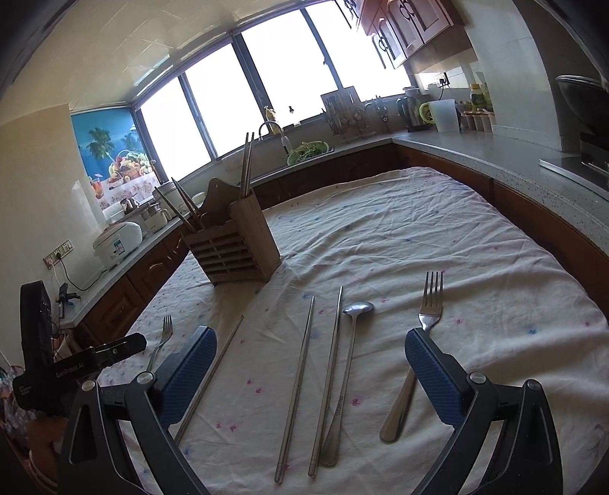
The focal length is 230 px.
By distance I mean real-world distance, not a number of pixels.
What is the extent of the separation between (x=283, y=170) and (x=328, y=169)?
0.267 meters

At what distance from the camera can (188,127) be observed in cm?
185.0

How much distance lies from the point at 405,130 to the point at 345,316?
1.497m

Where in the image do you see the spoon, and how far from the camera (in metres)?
[345, 377], 0.189 metres

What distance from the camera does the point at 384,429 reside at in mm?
135

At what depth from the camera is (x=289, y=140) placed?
1687 millimetres

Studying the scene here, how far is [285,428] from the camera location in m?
0.161

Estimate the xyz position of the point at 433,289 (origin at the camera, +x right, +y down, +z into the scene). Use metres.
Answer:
(0.133, 0.030, 0.225)

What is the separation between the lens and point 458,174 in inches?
20.32

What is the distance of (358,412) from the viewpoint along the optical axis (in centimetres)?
15.5

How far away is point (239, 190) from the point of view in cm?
37.3

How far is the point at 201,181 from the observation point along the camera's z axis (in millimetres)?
1956

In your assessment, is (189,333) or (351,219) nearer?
(189,333)

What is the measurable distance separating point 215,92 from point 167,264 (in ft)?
5.511

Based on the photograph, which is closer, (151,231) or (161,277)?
(161,277)

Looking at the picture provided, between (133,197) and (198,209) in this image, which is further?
(133,197)

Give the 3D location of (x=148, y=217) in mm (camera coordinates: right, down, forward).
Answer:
(-1184, -319, 1408)
